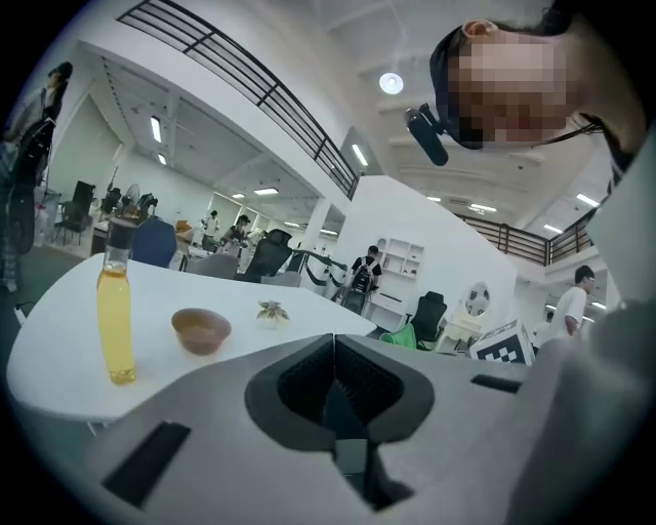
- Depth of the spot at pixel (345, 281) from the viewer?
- around 320.7cm
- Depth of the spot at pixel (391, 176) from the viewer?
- around 543.5cm
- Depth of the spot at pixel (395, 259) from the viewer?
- around 285.8cm
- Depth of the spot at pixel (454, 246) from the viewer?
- around 239.9cm
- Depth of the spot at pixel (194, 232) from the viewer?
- around 463.9cm
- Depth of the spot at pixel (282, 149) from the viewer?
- around 208.8cm
